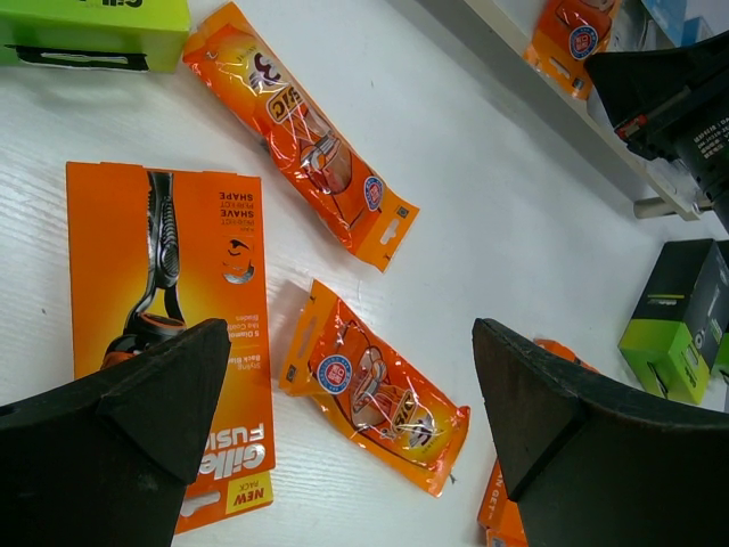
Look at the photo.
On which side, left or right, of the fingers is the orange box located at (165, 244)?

left

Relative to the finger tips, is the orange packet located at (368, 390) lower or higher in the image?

lower

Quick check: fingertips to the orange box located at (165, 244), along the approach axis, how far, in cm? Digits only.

8.3

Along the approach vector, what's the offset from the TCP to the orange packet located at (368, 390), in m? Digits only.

0.055

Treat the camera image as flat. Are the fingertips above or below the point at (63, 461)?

above

